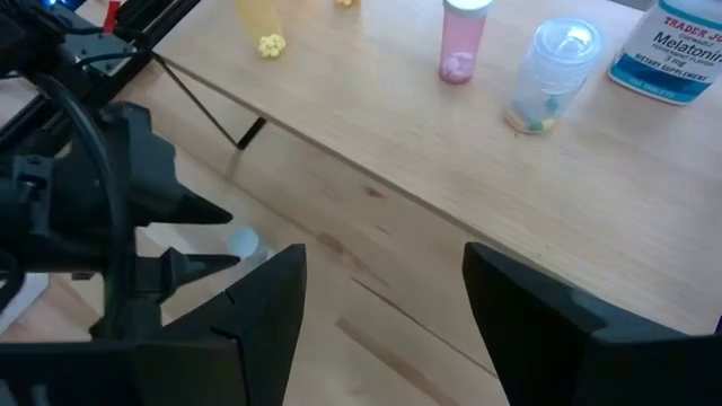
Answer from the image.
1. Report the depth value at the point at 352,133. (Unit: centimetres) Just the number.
23.9
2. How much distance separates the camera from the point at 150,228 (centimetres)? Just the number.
39.7
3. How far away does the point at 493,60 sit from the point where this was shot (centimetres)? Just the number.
24.7
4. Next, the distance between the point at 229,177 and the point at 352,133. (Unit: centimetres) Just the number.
22.2
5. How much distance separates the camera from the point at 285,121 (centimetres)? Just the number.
24.9
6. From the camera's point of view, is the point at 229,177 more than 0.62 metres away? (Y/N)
N
